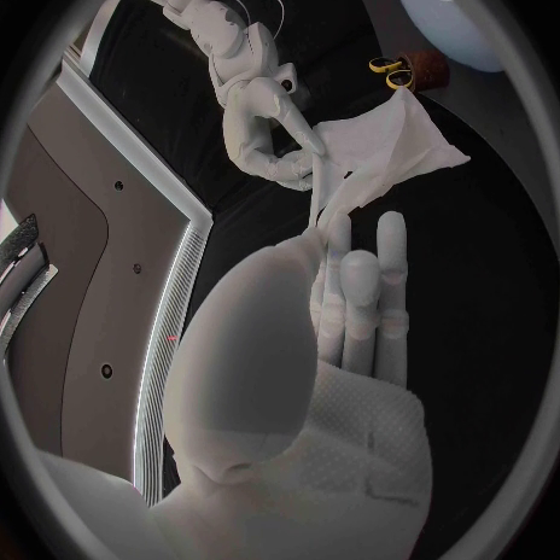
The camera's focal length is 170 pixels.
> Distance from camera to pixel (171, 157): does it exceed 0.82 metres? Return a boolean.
true
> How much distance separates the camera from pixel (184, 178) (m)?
Pixel (184, 178) sits about 1.283 metres away.
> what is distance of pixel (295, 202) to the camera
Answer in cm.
Close to 86.9 centimetres.
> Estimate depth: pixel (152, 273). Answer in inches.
It's 38.7 inches away.
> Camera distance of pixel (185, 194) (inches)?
It's 51.0 inches away.
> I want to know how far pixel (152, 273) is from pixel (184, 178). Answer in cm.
roughly 79.5 centimetres
